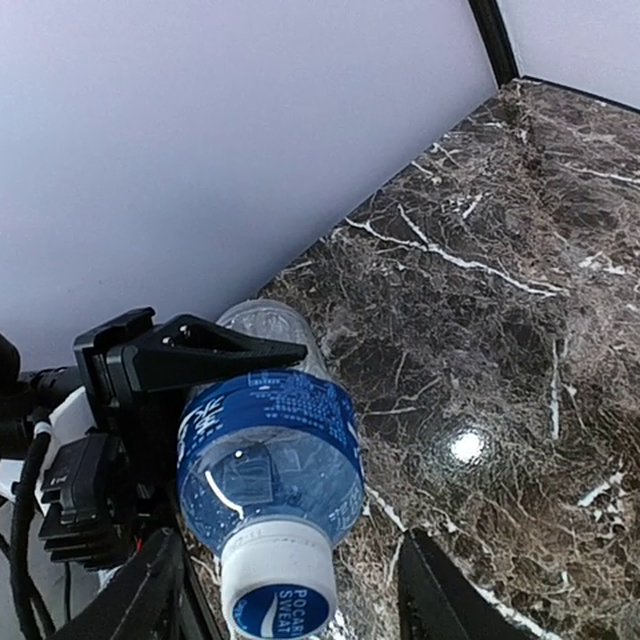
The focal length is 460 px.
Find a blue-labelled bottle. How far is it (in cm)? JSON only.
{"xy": [270, 474], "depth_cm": 13.5}
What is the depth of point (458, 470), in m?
0.323
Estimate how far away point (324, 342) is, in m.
0.466
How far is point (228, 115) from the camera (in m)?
0.478
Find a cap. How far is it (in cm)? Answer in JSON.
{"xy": [279, 583], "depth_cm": 9.8}
